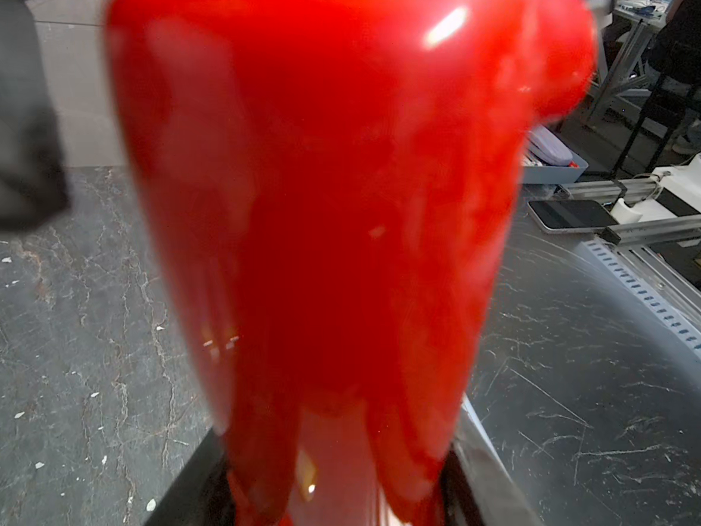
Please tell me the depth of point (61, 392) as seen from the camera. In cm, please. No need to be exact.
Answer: I'd say 38 cm.
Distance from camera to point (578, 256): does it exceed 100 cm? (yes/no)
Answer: No
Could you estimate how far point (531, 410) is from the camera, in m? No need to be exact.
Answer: 0.45 m, roughly.
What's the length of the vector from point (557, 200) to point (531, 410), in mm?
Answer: 416 mm
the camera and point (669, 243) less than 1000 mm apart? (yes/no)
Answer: Yes
